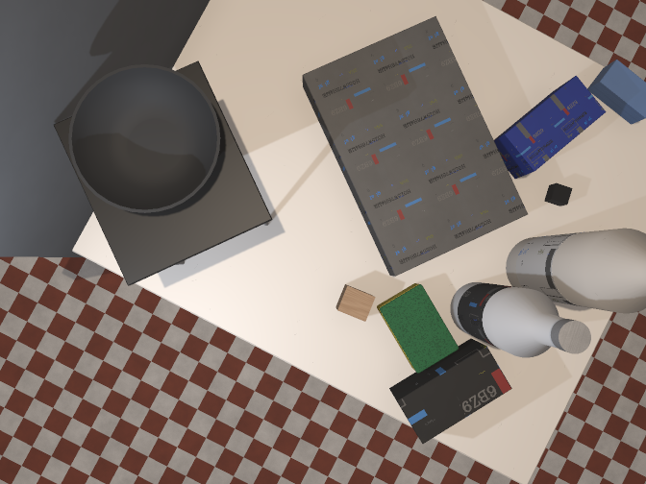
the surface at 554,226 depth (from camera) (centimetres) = 81.5
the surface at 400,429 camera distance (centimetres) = 148.6
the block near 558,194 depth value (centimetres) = 79.2
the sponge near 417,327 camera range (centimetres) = 76.6
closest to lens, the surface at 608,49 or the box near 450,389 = box near 450,389
